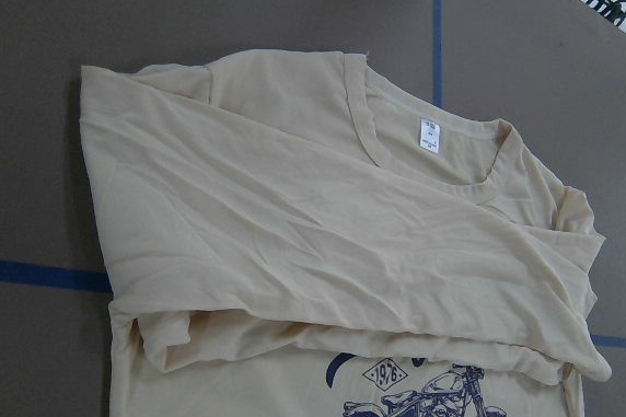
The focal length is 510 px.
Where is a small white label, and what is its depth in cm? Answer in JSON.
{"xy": [429, 129], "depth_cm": 41.6}
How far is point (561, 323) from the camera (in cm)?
43.5
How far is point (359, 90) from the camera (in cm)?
37.5
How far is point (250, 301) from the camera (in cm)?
28.3
